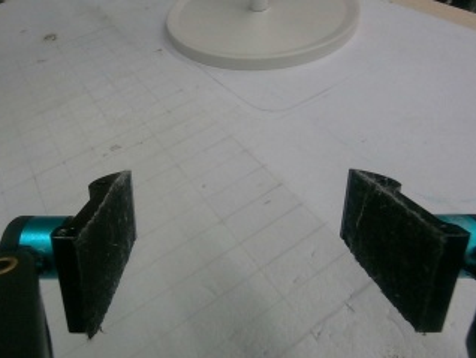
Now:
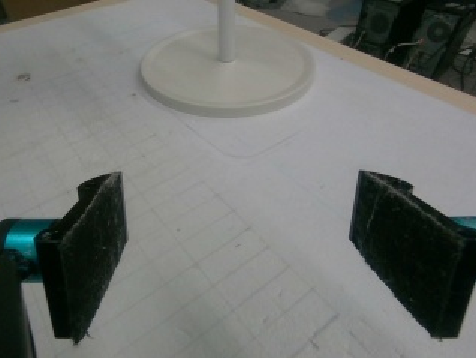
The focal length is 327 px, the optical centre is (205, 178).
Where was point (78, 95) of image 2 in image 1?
[103, 52]
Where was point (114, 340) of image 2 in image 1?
[136, 294]
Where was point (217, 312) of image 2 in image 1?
[244, 270]
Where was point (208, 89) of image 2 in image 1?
[238, 40]
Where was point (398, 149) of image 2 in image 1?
[457, 98]
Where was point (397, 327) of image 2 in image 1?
hidden
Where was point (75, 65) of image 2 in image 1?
[100, 22]
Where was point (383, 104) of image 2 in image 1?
[440, 49]
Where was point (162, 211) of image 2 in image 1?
[187, 167]
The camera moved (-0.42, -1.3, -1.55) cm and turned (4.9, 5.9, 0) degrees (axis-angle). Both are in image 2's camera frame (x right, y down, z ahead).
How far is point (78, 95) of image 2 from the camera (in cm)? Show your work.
Same point in image 1: (103, 52)
Lens distortion: small
Without the rotation = (103, 52) rotated by (-4.9, -5.9, 0) degrees = (68, 79)
Parallax in y = 79 − 95 = -16 px
Pixels from centre = 79 − 178 = -99 px
Depth = (focal length × move down − pixels from centre × move ahead) / parallax = (327 × (-1.3) − (-99) × (-1.55)) / (-16) = (-425.1 − 153.45) / (-16) = -578.55 / (-16) = 36.2 cm
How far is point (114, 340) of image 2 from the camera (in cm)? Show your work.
Same point in image 1: (136, 294)
Lens distortion: small
Without the rotation = (136, 294) rotated by (-4.9, -5.9, 0) degrees = (97, 330)
Parallax in x = 97 − 114 = -17 px
Pixels from centre = 97 − 205 = -108 px
Depth = (focal length × move right − pixels from centre × move ahead) / parallax = (327 × (-0.42) − (-108) × (-1.55)) / (-17) = (-137.34 − 167.4) / (-17) = -304.74 / (-17) = 17.9 cm
